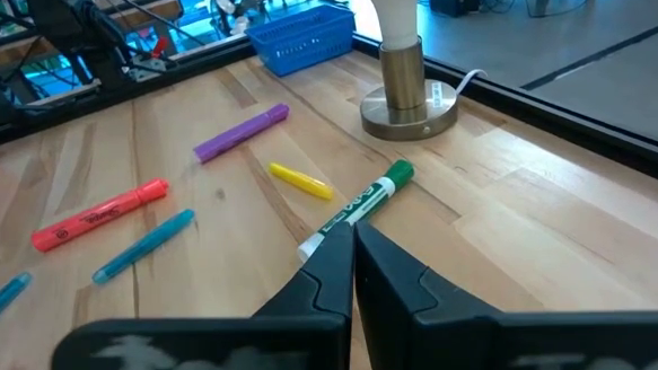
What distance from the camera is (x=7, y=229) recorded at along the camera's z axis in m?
0.362

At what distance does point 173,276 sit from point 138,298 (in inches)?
1.06

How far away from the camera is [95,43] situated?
0.537 meters

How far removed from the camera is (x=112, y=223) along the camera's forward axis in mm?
338

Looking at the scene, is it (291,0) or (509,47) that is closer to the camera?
(509,47)

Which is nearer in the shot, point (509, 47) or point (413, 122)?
point (413, 122)

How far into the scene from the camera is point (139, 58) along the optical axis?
63.9 centimetres

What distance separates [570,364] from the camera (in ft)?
0.121

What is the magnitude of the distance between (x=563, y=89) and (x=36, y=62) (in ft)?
8.061

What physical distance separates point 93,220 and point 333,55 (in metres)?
0.396

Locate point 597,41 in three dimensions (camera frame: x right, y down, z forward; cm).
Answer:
(173.6, -93.0, 236.5)

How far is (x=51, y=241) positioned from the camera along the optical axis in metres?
0.319

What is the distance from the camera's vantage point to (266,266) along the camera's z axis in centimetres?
26.4

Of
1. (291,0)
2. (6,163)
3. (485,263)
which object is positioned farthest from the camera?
(291,0)

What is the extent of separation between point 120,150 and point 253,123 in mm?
185

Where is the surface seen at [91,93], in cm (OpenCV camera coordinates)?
(-39.5, -15.3, 59.7)

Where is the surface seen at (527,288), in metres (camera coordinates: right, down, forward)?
(0.116, 0.060, 0.216)

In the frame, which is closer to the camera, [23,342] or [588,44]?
[23,342]

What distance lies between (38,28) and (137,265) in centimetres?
43.6

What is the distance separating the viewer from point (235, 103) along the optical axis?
0.503 meters

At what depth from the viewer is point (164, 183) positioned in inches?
13.92

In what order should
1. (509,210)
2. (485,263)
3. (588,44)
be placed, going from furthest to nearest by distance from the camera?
(588,44), (509,210), (485,263)

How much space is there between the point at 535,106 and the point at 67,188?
0.492 m
